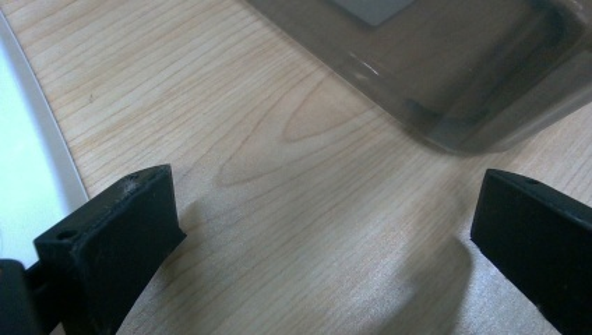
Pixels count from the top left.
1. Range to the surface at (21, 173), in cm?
10.1 cm
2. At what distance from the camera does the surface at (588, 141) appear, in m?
0.122 m
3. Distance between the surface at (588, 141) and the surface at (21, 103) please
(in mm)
222 mm
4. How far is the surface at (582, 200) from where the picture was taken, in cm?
11.1 cm
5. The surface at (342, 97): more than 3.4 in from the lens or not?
Yes
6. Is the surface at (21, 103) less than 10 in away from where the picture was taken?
Yes
